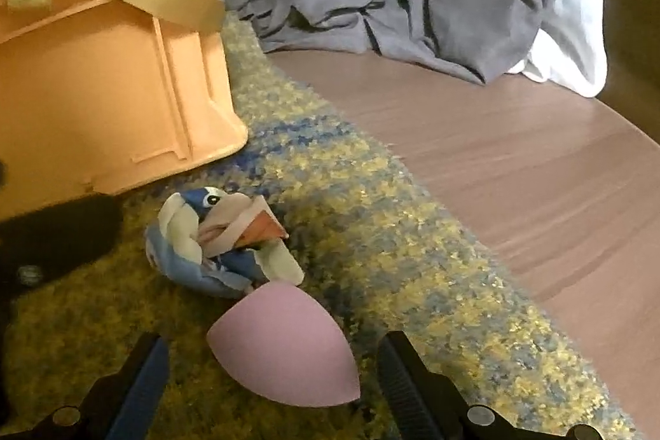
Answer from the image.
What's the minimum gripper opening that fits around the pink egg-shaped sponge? Around 1.4 inches
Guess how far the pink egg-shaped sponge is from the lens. Around 4.6 inches
